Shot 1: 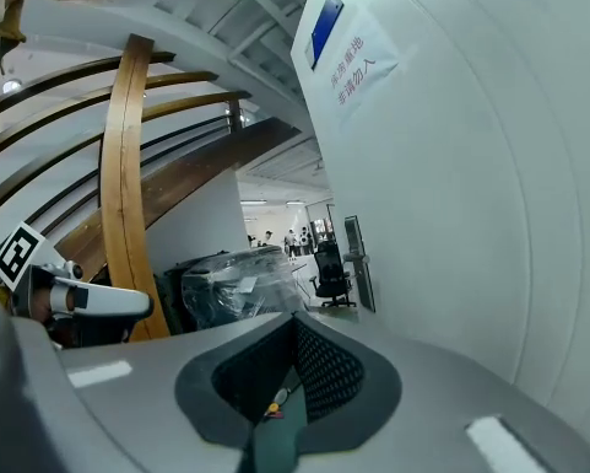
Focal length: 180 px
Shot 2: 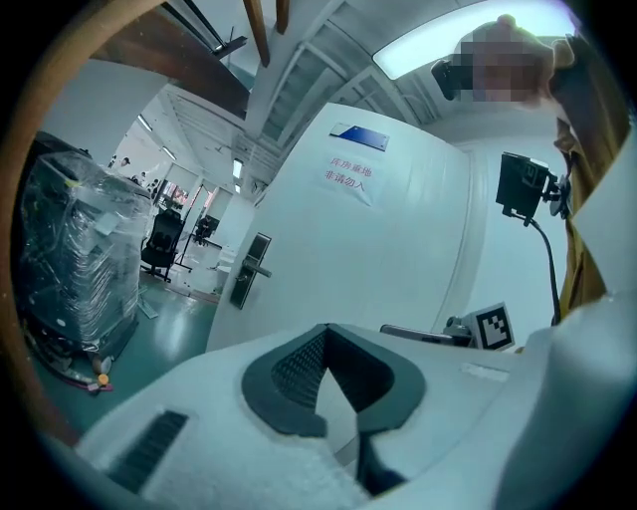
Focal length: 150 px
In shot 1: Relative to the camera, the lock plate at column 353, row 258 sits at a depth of 23.8 inches.
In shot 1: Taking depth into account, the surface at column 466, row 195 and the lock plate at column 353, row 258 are 15.8 inches apart.
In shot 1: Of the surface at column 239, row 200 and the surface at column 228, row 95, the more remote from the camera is the surface at column 239, row 200.
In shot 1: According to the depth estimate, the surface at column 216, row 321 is 40.3 inches from the camera.
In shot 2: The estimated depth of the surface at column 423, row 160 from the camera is 22.5 inches.
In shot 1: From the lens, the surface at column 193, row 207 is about 85.1 inches away.
